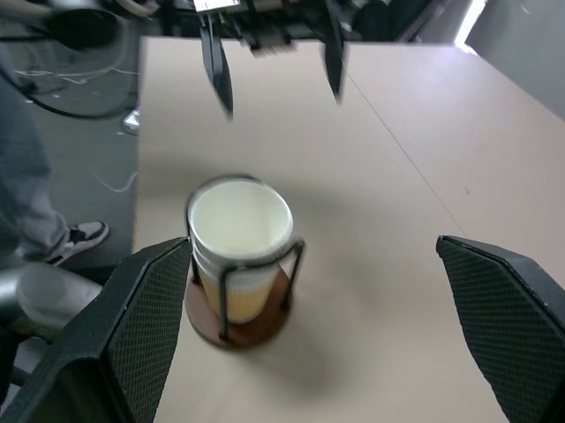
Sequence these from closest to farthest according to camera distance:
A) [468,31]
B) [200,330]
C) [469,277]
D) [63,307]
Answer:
[469,277]
[200,330]
[63,307]
[468,31]

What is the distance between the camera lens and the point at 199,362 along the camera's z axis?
0.967 feet

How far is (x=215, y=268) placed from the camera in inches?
9.14

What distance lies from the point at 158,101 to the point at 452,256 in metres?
0.536

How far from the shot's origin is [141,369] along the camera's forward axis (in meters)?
0.067

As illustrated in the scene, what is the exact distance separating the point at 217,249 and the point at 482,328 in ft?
0.547

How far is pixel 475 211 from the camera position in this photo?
46.8 centimetres

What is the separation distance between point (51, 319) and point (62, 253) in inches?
31.57

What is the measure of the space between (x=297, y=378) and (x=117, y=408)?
0.265 metres

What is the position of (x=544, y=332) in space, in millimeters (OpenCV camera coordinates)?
(49, 22, 63)

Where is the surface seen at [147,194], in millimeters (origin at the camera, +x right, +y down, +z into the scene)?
(-156, -21, 415)

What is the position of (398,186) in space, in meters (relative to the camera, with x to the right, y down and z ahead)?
(0.166, -0.035, 0.482)

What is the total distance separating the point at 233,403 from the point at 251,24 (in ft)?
0.956

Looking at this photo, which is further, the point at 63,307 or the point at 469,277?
the point at 63,307

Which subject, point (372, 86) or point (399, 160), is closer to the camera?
point (399, 160)

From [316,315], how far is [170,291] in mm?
275

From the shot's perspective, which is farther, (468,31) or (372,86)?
(468,31)

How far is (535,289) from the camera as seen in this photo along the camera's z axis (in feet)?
0.221

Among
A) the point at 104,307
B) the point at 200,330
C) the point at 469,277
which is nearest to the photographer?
the point at 104,307

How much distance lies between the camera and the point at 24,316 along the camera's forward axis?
0.401 m

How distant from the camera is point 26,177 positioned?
0.869 m

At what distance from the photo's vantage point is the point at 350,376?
30.5 cm

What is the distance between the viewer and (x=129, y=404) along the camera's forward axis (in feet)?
0.204
